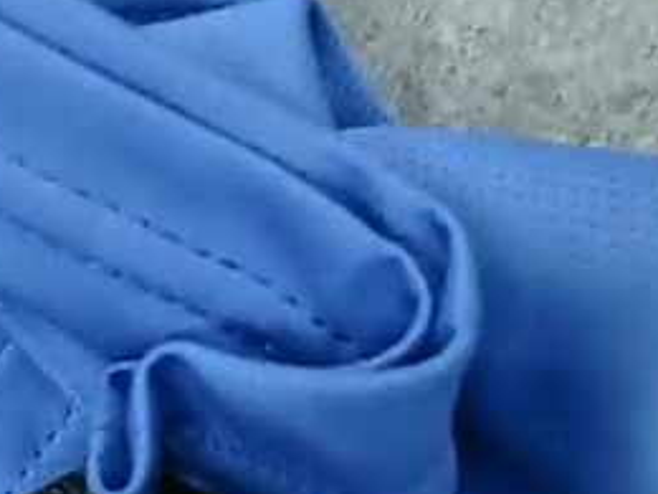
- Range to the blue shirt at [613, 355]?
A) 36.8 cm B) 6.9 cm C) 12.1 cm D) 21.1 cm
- C
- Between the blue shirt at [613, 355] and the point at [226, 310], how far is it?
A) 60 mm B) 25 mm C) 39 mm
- C
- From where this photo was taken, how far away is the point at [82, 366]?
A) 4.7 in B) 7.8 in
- A
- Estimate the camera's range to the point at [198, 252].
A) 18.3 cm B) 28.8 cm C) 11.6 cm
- C
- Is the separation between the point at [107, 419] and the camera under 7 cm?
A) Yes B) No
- B
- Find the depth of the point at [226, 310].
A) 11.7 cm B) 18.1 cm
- A
